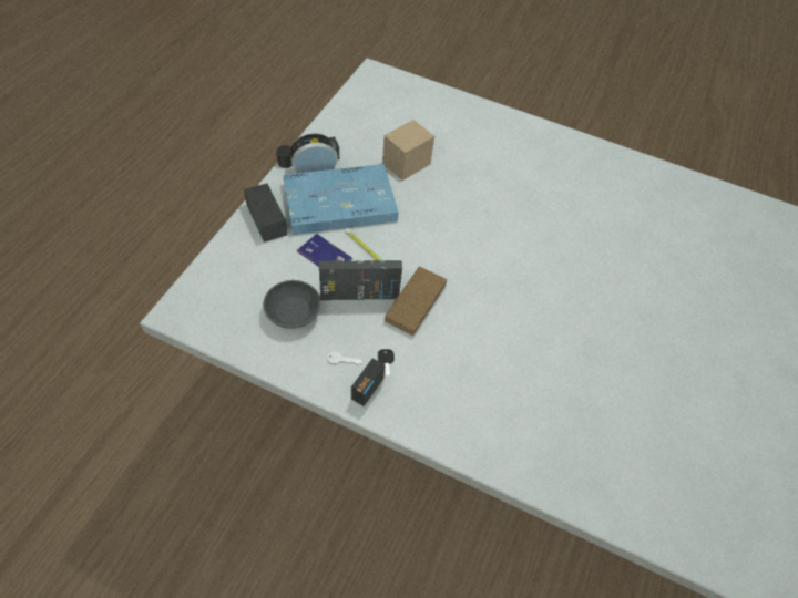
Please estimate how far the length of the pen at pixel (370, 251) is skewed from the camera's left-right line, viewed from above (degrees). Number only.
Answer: 47
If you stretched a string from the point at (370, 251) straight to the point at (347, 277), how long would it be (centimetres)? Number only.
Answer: 11.9
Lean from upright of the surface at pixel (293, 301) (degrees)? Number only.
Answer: 88
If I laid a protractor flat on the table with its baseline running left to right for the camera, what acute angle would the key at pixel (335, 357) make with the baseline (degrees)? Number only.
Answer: 10
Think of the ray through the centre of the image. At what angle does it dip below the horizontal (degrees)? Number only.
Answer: 55
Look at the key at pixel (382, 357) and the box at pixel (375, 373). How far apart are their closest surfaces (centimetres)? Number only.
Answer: 0.6
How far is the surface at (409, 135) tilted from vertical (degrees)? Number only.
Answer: 90
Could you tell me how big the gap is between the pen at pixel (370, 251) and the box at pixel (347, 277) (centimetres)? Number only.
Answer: 5.1
